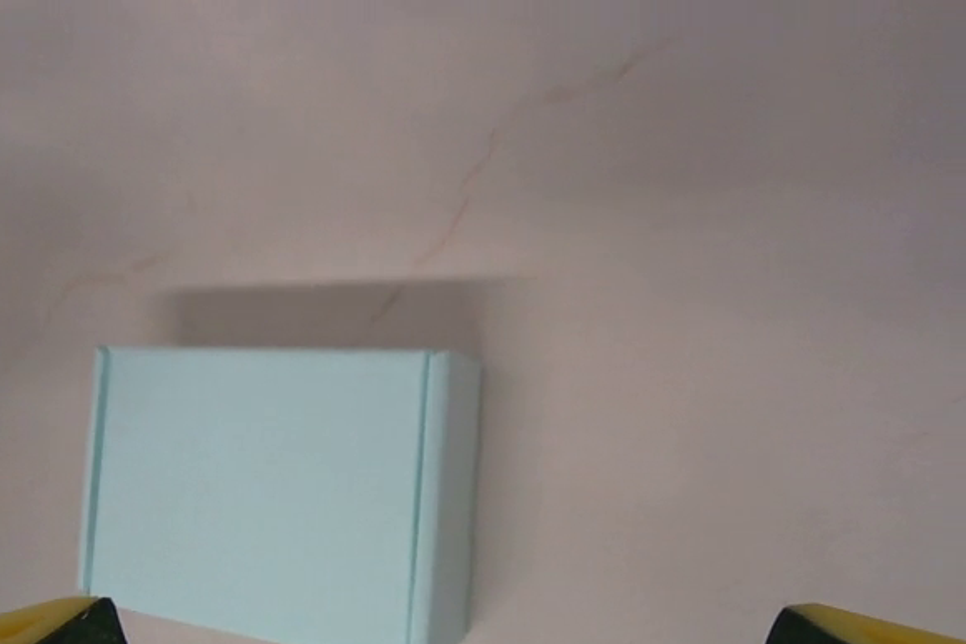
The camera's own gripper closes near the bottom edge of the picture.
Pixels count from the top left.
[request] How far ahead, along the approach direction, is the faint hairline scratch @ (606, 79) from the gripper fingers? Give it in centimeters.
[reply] 19.5 cm
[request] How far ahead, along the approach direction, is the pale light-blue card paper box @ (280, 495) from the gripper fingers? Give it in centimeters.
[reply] 11.8 cm
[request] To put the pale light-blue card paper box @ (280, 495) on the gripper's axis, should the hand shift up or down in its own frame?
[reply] down
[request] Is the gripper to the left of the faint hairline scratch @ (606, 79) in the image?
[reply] yep
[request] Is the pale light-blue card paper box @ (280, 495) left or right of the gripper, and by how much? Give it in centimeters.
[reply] 5.6 cm to the left
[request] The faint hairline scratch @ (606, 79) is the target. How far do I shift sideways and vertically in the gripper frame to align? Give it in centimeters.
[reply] 5.9 cm to the right, then 7.0 cm up
